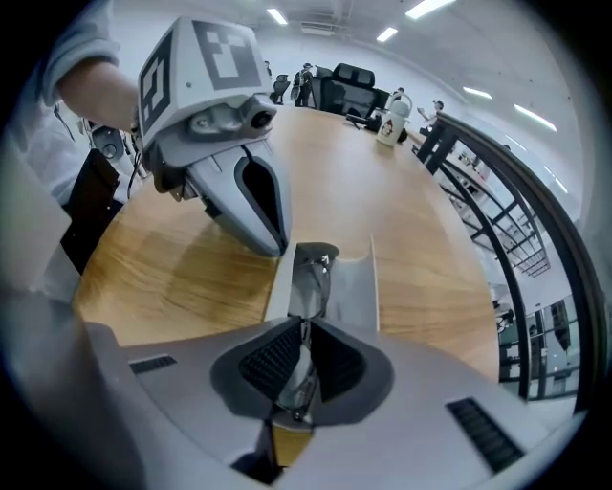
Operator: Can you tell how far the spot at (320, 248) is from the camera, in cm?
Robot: I'd say 15.4 centimetres.
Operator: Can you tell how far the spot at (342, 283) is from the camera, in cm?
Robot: I'd say 15.6 centimetres.
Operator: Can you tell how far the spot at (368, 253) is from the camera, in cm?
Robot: I'd say 18.5 centimetres.
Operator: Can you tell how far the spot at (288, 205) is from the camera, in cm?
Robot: I'd say 14.4 centimetres.
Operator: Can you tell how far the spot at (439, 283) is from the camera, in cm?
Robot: I'd say 17.5 centimetres.
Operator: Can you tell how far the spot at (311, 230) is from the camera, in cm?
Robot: I'd say 19.1 centimetres.
